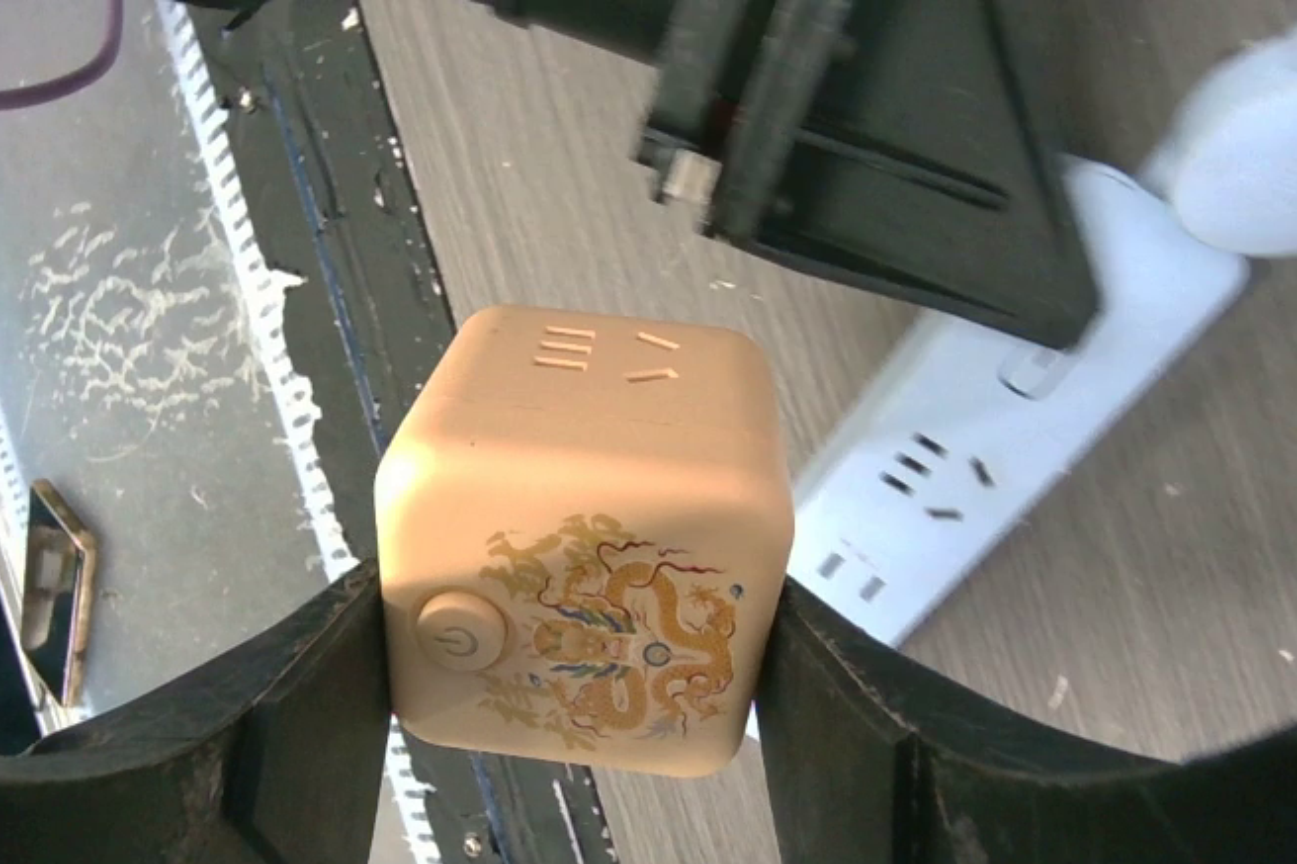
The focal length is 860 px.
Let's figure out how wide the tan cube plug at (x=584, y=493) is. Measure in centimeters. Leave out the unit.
5.4

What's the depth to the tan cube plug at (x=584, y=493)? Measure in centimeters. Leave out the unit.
10.8

